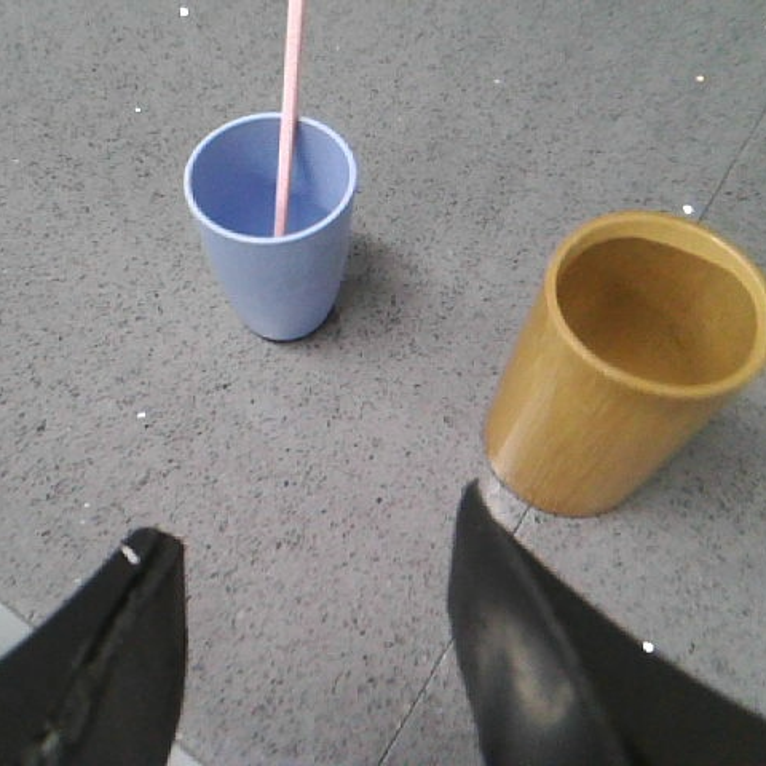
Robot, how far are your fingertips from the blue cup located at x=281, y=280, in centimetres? 26.0
